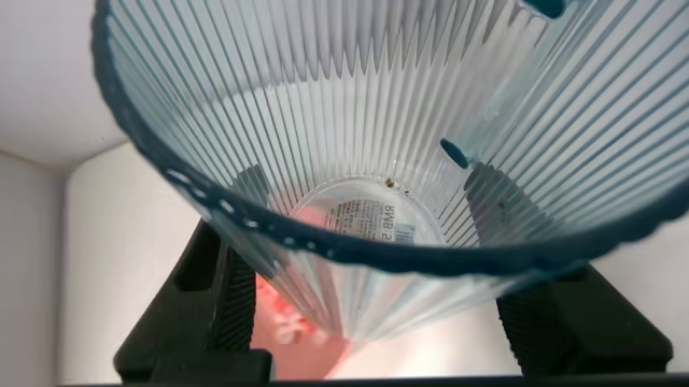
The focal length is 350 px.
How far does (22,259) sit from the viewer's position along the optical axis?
0.39 metres

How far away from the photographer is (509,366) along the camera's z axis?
10.03 inches

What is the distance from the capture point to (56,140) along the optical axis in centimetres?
42.6

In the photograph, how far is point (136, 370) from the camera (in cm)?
6.2

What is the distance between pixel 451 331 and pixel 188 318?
0.25 metres

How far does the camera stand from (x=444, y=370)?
0.27 metres

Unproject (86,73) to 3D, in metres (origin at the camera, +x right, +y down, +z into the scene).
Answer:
(-0.257, -0.122, 0.352)

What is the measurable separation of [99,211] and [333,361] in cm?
35.6

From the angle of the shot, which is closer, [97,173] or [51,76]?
[51,76]

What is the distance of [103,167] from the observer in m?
0.46

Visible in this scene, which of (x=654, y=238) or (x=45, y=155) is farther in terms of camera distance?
(x=45, y=155)

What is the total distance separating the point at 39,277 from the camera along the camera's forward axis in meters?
0.40

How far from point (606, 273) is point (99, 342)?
1.602 ft

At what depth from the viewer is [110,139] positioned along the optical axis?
1.468 ft

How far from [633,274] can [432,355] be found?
157mm

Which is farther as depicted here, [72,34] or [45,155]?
[45,155]

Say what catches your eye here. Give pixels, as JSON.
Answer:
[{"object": "cup", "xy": [366, 140]}]

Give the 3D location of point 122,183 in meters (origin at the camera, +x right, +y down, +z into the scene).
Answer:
(-0.275, -0.011, 0.440)
